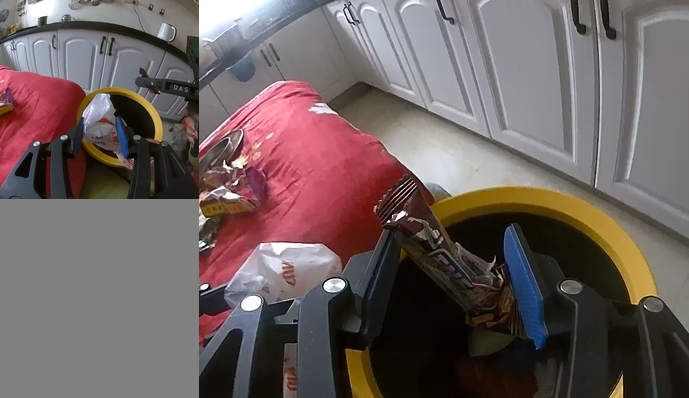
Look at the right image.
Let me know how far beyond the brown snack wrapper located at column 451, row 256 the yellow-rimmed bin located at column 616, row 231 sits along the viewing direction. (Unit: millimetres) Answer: 109
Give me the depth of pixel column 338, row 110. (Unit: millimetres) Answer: 1719
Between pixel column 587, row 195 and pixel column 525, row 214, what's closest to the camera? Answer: pixel column 525, row 214
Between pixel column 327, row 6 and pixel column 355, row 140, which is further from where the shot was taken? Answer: pixel column 327, row 6
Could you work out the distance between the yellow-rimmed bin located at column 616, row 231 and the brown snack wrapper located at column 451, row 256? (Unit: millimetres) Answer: 182
